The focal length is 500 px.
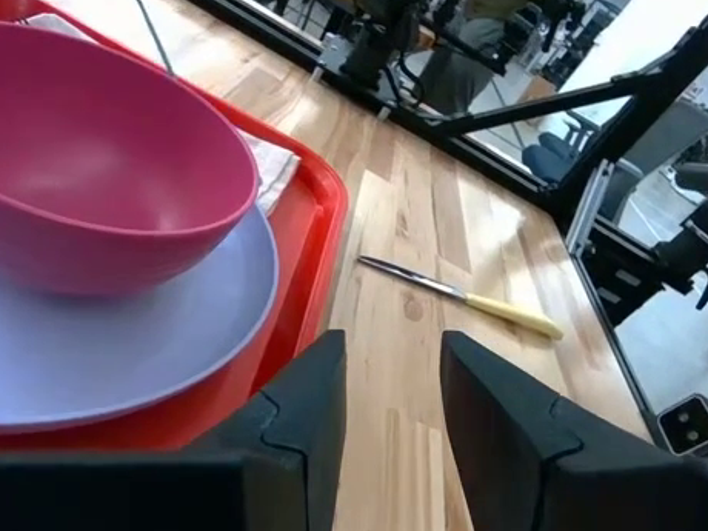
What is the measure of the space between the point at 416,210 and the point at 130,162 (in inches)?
13.06

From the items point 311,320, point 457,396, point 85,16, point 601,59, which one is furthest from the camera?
point 601,59

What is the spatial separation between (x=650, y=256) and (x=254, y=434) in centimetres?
94.4

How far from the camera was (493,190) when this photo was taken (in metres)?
0.757

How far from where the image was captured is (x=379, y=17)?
65.8cm

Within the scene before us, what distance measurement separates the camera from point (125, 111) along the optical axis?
0.287 meters

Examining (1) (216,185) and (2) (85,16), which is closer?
(1) (216,185)

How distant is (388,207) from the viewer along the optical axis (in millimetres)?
530

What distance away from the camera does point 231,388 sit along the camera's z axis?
0.267 m

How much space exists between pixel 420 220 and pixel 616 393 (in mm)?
259

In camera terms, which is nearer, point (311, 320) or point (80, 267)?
point (80, 267)

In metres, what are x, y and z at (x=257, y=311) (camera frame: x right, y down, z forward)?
(-0.053, 0.025, 0.275)

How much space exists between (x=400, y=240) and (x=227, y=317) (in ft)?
0.800

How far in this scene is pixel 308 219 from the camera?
429mm

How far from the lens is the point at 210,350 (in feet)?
0.835

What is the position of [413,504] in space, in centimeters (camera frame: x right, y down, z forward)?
(3.3, 13.3, 27.6)

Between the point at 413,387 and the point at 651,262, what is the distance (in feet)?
2.219

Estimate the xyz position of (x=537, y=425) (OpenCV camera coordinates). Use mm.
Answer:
(25, 21, 66)

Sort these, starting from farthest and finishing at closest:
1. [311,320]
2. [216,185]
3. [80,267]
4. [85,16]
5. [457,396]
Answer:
1. [85,16]
2. [311,320]
3. [216,185]
4. [80,267]
5. [457,396]

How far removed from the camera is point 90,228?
180mm

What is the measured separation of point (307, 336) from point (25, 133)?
0.622 feet

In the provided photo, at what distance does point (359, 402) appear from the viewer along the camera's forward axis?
307 mm

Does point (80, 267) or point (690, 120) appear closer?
point (80, 267)
